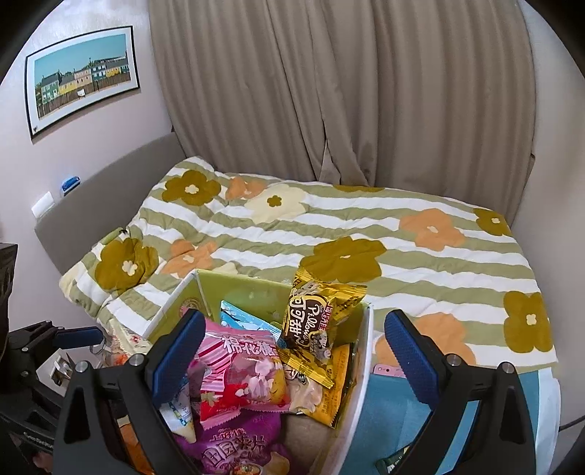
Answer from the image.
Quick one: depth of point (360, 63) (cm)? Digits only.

71.8

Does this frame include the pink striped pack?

yes

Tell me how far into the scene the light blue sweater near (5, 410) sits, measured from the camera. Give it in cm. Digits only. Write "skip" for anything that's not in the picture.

skip

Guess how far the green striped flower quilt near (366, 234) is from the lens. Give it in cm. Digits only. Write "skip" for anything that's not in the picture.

78.6

